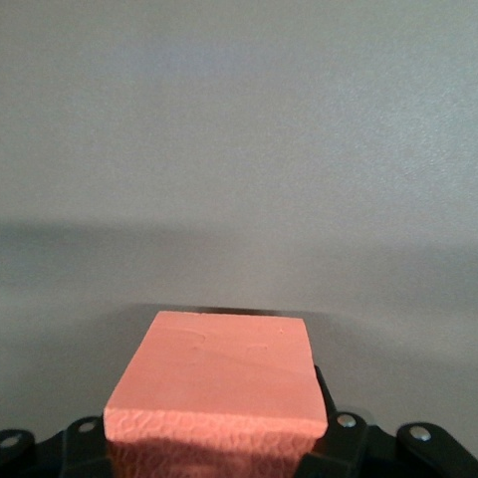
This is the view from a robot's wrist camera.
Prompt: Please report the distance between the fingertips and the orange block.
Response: about 6.0 cm

